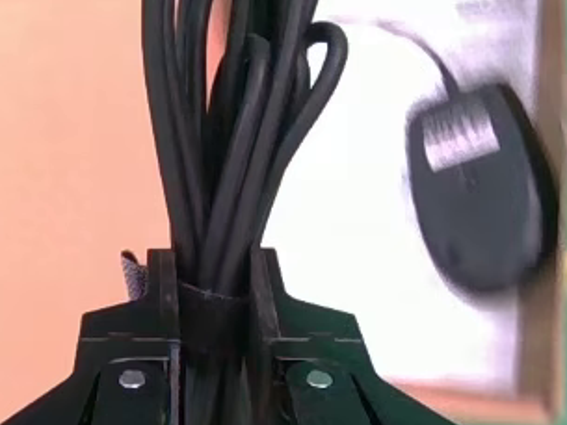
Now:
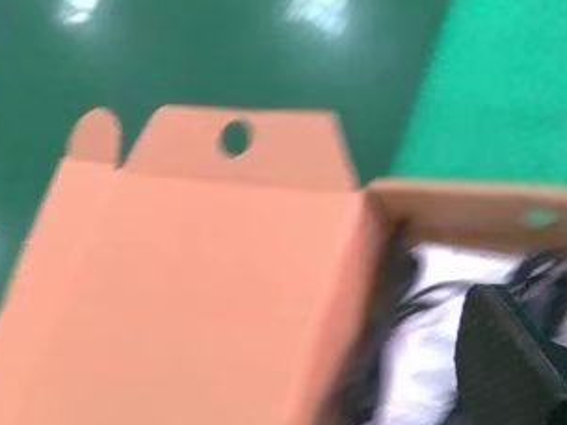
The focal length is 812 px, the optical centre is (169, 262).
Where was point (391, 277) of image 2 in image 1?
hidden
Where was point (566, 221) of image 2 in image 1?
out of view
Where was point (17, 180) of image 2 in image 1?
out of view
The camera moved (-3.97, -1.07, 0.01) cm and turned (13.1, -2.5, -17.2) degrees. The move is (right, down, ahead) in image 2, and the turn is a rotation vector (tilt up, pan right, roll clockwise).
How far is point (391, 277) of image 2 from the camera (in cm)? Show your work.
Same point in image 1: hidden, so can't triangulate
Estimated depth ≈ 45.1 cm
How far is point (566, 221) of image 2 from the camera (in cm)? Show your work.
Same point in image 1: out of view, so can't triangulate
Estimated depth ≈ 39.7 cm
